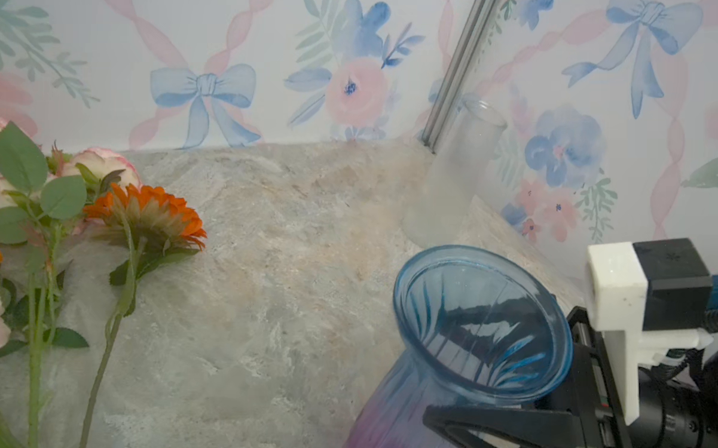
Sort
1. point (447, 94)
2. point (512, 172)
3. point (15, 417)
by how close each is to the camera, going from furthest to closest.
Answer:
point (447, 94) > point (512, 172) > point (15, 417)

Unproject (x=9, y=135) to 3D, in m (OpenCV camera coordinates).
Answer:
(-0.291, -0.065, 0.390)

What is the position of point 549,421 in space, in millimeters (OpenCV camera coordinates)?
(100, 97, 189)

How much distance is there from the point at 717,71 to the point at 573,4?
256 millimetres

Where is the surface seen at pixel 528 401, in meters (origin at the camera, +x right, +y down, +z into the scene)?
(0.093, 0.091, 0.200)

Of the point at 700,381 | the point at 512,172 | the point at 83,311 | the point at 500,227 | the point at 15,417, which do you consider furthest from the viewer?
the point at 512,172

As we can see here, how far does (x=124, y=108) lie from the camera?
0.58 meters

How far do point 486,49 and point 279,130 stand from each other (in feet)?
1.49

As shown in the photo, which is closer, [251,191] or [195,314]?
[195,314]

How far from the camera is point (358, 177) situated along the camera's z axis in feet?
2.36

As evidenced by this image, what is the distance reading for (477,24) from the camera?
830 mm

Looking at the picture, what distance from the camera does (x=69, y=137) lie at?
22.11 inches

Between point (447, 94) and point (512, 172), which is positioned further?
point (447, 94)

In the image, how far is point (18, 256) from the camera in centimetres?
41.5

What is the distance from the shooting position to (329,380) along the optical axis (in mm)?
403

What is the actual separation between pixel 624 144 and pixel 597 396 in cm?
60.4

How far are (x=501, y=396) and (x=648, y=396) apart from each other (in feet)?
0.30

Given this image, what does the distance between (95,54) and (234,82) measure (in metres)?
0.17

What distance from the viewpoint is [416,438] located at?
24.5 cm

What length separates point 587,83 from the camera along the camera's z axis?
0.70m

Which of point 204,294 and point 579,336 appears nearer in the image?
point 579,336

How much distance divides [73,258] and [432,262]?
37.9 cm

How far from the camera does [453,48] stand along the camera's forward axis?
86.5 cm
